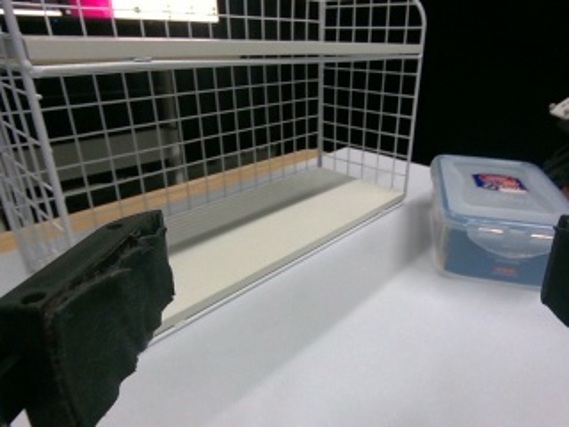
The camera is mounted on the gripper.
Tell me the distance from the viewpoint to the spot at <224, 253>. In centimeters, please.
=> 38.0 cm.
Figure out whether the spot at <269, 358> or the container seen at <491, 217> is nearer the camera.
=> The spot at <269, 358>.
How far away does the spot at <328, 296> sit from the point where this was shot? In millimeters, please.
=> 333 mm.
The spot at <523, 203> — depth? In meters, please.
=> 0.342 m.
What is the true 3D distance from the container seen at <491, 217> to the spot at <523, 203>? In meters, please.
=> 0.054 m.
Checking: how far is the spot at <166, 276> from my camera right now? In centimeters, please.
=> 9.3 cm.
